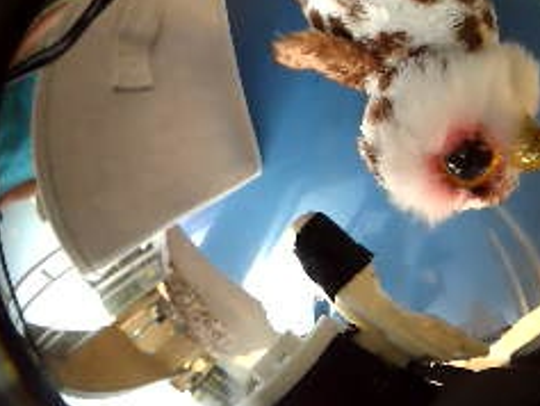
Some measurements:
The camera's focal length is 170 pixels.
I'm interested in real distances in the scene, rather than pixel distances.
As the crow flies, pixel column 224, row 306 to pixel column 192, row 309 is 2.31 metres.
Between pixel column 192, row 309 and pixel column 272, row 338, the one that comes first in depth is pixel column 272, row 338.
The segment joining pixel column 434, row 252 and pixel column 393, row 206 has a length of 0.06 metres.
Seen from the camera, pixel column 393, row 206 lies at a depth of 0.11 metres.
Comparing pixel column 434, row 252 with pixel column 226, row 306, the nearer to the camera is pixel column 434, row 252.
